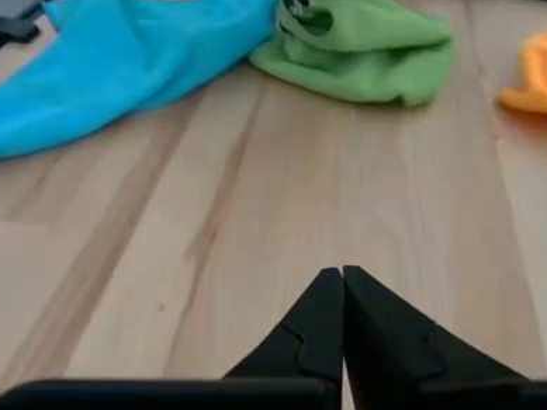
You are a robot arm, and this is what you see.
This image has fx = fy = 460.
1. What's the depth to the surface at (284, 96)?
Roughly 37.2 cm
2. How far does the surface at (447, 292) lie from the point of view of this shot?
Roughly 25.2 cm
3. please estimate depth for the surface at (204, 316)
Roughly 23.6 cm
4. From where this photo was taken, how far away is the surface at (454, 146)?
Roughly 34.0 cm
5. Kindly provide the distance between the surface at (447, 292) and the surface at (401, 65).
Roughly 19.8 cm
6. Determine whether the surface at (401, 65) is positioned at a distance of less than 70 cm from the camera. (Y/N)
Y
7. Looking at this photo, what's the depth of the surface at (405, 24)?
Roughly 36.2 cm
